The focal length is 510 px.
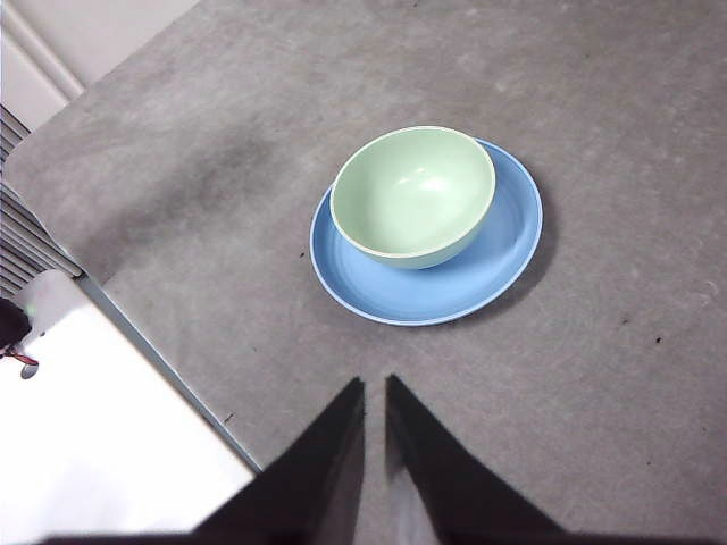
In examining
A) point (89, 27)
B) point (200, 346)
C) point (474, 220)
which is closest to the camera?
point (474, 220)

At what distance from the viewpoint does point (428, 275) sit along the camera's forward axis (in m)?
0.431

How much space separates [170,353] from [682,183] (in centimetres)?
46.1

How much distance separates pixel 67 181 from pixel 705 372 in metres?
0.687

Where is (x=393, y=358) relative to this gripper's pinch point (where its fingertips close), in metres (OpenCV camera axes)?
(0.016, 0.040, 0.283)

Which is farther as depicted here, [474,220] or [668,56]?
[668,56]

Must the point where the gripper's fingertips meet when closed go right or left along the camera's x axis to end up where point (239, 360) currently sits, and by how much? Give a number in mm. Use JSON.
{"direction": "left", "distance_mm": 116}

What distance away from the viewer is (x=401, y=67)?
0.589m

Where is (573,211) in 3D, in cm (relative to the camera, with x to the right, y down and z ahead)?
(16.9, -5.0, 43.3)

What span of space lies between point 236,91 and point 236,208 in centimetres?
19.2

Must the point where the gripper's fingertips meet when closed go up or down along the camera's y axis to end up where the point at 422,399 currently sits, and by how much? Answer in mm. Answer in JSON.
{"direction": "down", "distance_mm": 66}

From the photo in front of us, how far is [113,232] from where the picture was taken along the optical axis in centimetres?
56.6

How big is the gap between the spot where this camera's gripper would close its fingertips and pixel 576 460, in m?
0.269

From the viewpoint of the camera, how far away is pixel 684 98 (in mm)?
465

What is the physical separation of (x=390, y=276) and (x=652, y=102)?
0.291 m

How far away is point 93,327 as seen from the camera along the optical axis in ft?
1.643

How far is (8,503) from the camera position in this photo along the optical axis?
0.425 metres

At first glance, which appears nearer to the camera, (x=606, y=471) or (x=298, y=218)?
(x=606, y=471)

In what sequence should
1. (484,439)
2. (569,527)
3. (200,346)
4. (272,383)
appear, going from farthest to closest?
(200,346), (272,383), (484,439), (569,527)

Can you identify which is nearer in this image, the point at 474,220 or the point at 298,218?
the point at 474,220

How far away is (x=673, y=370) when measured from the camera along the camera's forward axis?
1.152ft

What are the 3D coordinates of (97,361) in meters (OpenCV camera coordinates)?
(-0.255, 0.084, 0.478)

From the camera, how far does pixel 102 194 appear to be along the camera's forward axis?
1.979ft

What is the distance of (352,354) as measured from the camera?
1.369 ft

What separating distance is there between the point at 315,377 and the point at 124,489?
17.3 cm

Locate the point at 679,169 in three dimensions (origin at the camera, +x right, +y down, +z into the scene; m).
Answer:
(0.256, -0.084, 0.429)

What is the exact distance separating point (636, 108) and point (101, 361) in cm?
54.6
